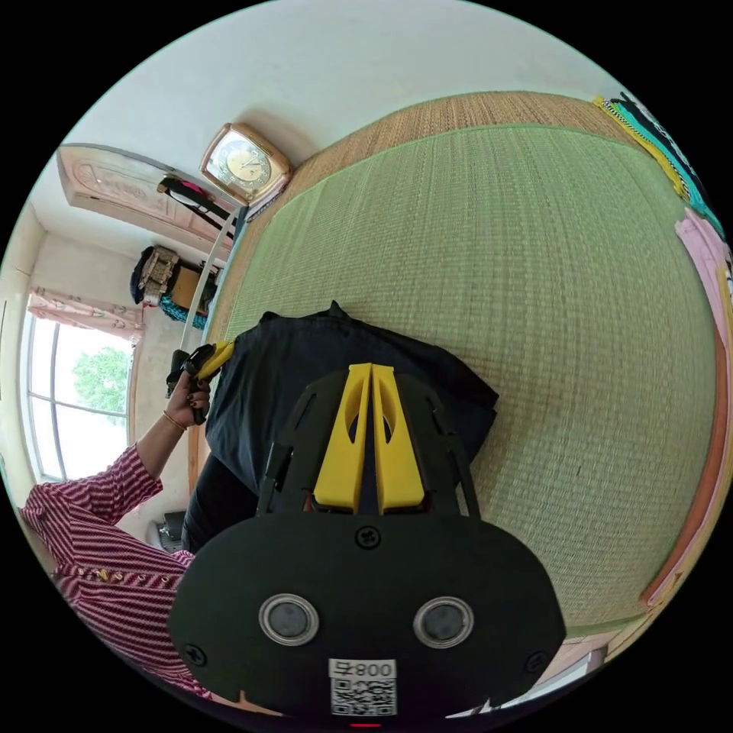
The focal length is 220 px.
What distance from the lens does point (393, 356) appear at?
0.897 feet

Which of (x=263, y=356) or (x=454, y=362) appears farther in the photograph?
(x=263, y=356)

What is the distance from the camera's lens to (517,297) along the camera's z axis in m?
0.210

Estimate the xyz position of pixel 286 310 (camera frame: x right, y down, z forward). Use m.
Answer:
(-0.201, -0.149, 0.476)

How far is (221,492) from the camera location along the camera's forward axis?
18.06 inches

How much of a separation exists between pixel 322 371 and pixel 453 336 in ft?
0.691

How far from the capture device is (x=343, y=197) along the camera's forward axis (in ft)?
1.401

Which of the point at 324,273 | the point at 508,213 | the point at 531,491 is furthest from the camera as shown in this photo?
the point at 324,273

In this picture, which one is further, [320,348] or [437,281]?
[320,348]

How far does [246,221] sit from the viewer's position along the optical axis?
861mm

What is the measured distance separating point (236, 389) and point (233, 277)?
1.994 feet

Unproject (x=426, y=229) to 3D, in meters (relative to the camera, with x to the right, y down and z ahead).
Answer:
(0.086, -0.226, 0.290)

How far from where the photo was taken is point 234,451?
46.7cm

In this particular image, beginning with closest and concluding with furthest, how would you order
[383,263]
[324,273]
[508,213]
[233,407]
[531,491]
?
[531,491] < [508,213] < [383,263] < [324,273] < [233,407]

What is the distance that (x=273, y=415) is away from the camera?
1.362 ft

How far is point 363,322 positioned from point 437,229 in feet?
0.617

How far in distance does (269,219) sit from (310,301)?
24.86 inches

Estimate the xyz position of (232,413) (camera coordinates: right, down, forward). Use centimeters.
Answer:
(-38.4, 11.1, 51.7)

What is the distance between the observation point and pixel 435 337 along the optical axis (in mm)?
263

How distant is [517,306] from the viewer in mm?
210

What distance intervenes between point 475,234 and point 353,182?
388 mm

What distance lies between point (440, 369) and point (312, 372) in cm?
22.2

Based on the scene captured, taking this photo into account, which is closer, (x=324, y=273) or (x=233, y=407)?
(x=324, y=273)
